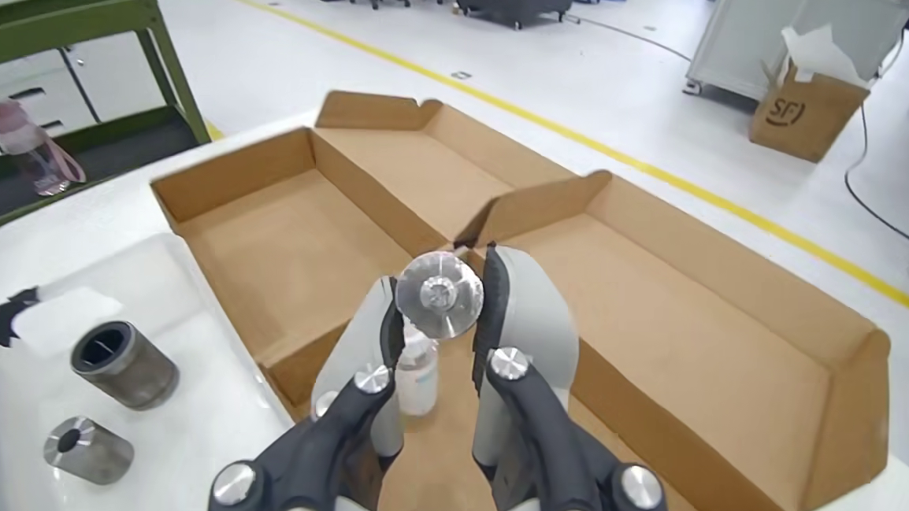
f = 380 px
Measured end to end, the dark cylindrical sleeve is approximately 8.3 cm.
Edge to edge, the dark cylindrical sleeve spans 5.3 cm.
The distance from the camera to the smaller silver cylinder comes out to 25.9 cm.
